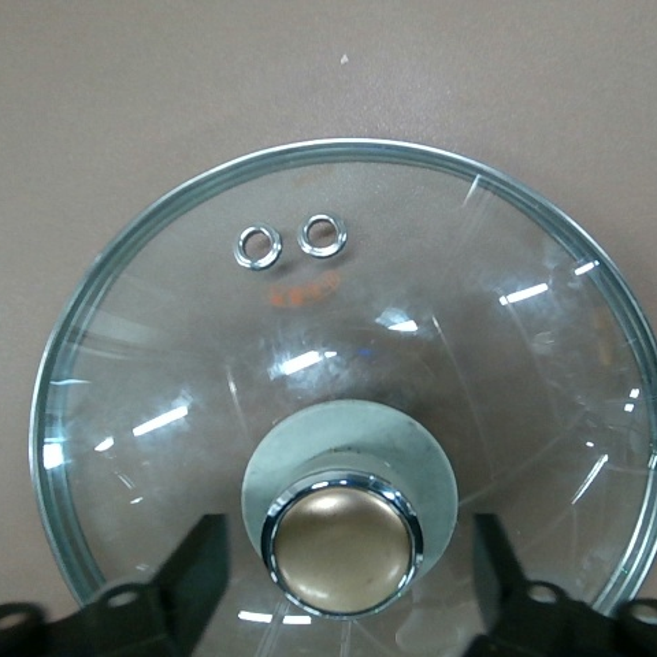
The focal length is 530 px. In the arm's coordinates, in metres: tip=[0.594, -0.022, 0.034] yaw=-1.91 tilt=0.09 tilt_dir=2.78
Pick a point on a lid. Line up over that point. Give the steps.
Lid: at (351, 300)
Spot straight below the gripper: (350, 534)
Error right in the image ≈ 0.000 m
Error up in the image ≈ 0.069 m
Image right, in the arm's axes = (cos(yaw), sin(yaw)) = (cos(-1.91), sin(-1.91)) = (-0.333, -0.943)
Image up, in the arm's axes = (-sin(yaw), cos(yaw)) = (0.943, -0.333)
Move = error right · image right + error up · image up = 0.000 · (-0.333, -0.943) + 0.069 · (0.943, -0.333) = (0.065, -0.023) m
Target = tip + move = (0.594, -0.022) + (0.065, -0.023) = (0.659, -0.045) m
Length of the move = √(0.065² + (-0.023)²) = 0.069 m
Lined up to begin with (within 0.02 m)? 0.069 ≥ 0.02, so no
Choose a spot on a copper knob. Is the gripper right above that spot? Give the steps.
Copper knob: at (342, 548)
Spot straight below the gripper: (350, 534)
Error right in the image ≈ 0.001 m
Error up in the image ≈ 0.016 m, ignoring height (the point only appears below the landing spot because of the viewpoint)
Image right, in the arm's axes = (cos(yaw), sin(yaw)) = (cos(-1.91), sin(-1.91)) = (-0.333, -0.943)
Image up, in the arm's axes = (-sin(yaw), cos(yaw)) = (0.943, -0.333)
Move = error right · image right + error up · image up = 0.001 · (-0.333, -0.943) + 0.016 · (0.943, -0.333) = (0.015, -0.006) m
Target = tip + move = (0.594, -0.022) + (0.015, -0.006) = (0.609, -0.028) m
Length of the move = √(0.015² + (-0.006)²) = 0.016 m
Lined up (within 0.02 m)? 0.016 < 0.02, so yes
